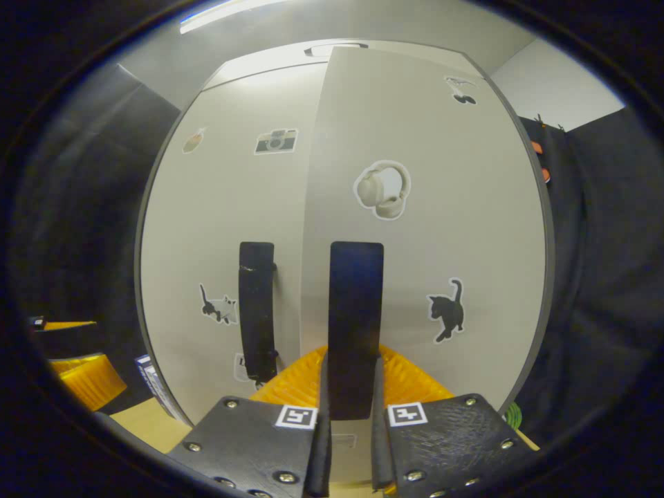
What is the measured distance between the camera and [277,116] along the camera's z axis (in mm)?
229

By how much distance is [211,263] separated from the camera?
8.66 inches

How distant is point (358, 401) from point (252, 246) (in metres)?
0.158

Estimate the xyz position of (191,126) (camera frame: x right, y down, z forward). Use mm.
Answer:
(-229, -221, 247)

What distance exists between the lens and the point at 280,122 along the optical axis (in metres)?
0.227

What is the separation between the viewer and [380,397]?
0.075 meters

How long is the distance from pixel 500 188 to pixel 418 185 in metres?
0.090

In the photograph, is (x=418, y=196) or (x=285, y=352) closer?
(x=418, y=196)

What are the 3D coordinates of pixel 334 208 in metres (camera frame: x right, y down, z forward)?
(0.002, -0.034, 0.163)

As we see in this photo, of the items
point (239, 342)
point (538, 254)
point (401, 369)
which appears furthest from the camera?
point (239, 342)

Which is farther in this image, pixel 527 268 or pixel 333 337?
pixel 527 268

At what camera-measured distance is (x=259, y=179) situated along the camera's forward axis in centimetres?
22.1

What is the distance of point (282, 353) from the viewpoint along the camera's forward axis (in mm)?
202

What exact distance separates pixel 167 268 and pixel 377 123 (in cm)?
30.5

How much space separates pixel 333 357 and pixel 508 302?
0.162m

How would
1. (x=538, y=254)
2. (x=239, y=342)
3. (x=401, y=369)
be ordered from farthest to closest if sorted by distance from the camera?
(x=239, y=342) > (x=538, y=254) > (x=401, y=369)

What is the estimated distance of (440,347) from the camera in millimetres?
147

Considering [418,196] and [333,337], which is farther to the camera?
[418,196]

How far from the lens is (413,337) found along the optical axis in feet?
0.489

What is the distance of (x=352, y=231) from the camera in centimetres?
16.0

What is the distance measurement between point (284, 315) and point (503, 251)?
21.6cm

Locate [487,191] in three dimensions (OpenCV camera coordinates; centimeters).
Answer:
(13.9, -6.1, 15.8)

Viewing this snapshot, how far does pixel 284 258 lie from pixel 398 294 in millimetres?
112
